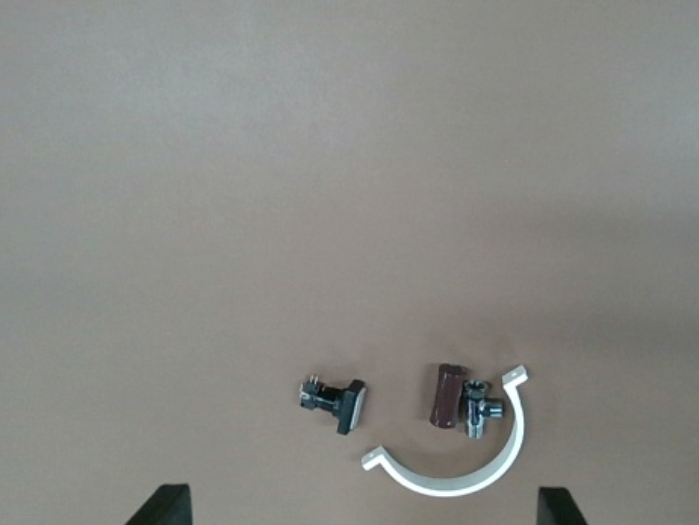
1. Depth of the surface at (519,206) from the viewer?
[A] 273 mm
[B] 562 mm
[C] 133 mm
B
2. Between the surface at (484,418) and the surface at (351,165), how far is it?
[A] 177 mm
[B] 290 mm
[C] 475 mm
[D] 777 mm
B
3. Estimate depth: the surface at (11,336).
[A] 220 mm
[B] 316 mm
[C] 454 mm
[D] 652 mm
D
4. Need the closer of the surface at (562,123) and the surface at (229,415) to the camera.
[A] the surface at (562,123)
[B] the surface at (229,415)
A
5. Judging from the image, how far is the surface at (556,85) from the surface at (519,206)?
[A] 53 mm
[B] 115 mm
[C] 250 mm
B
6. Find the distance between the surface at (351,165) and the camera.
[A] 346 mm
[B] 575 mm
B
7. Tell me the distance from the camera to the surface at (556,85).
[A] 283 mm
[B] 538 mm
B
